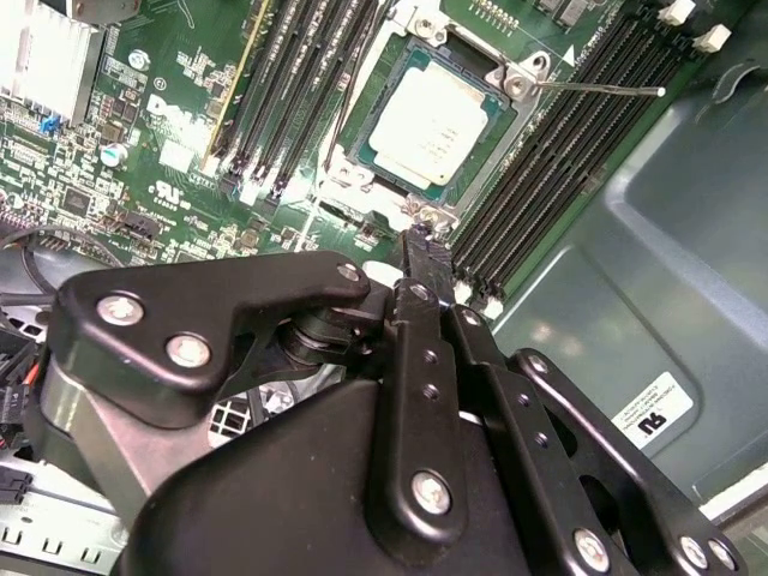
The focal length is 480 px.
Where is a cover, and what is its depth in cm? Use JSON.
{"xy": [348, 173], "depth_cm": 21.9}
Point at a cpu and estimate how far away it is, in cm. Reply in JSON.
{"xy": [439, 114], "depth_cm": 20.5}
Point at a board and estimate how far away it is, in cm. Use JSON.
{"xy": [180, 168], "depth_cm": 22.2}
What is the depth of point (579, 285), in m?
0.22
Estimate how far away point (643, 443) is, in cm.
15.7
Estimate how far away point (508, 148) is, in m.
0.22
